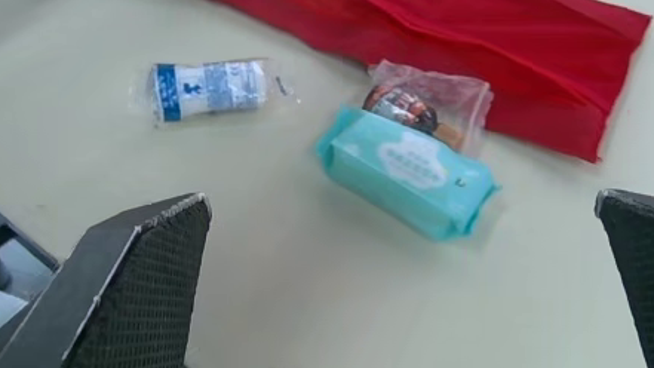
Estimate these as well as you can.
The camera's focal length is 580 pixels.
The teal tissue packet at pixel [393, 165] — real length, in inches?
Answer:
around 3.7 inches
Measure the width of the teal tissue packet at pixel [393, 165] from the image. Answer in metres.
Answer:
Around 0.048 metres, I'd say.
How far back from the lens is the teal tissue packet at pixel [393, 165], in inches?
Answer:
Somewhere near 12.1 inches.
